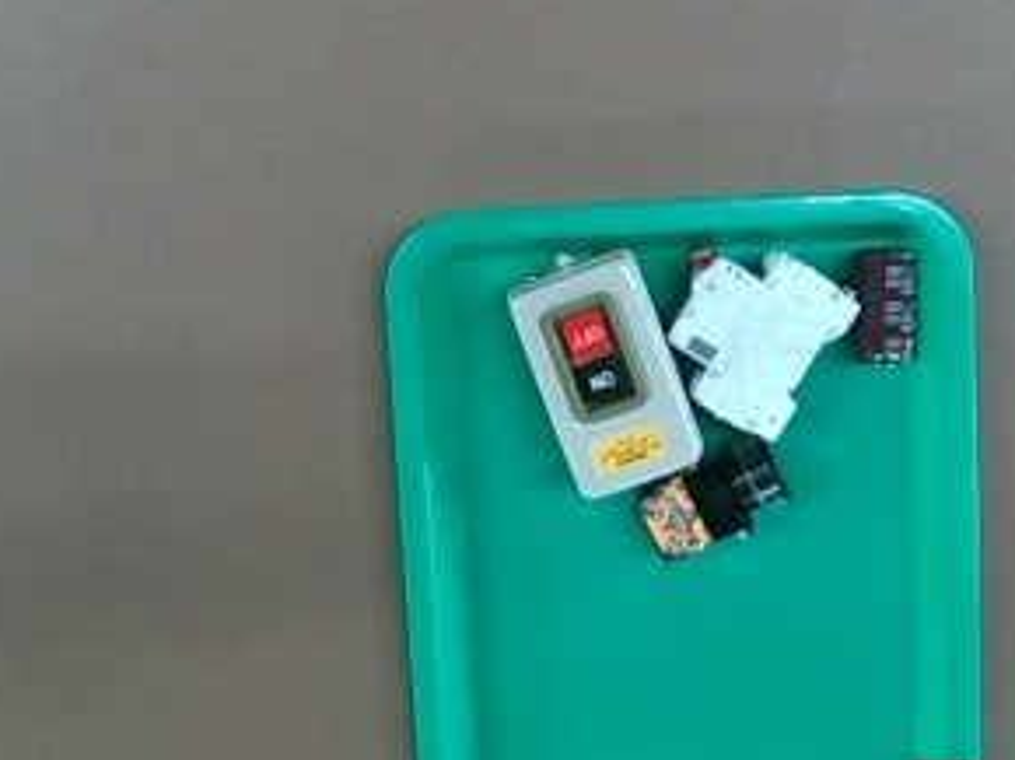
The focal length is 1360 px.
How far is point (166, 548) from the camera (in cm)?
64.6
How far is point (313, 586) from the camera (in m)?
0.649
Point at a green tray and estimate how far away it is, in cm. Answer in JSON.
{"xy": [642, 730], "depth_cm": 65.5}
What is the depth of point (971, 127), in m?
0.623
